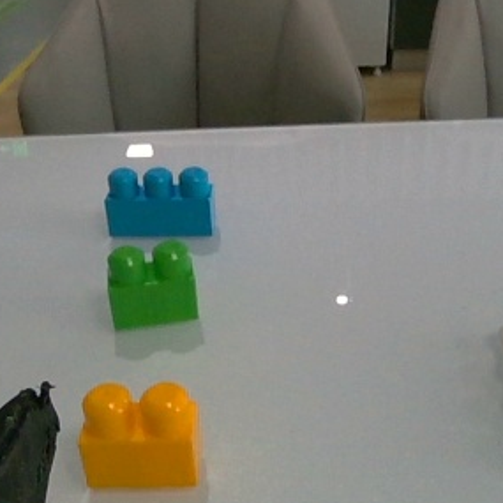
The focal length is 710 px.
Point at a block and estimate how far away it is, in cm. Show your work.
Location: (136, 443)
Endpoints: (80, 435), (200, 435)
Span in pixels = 200 - 80 = 120 px
True span: about 6.5 cm
Distance = focal length * true span / span in pixels = 710 * 6.5 / 120 = 38.5 cm
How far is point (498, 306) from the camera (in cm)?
53.7
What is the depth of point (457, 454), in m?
0.41
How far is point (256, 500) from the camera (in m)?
0.39
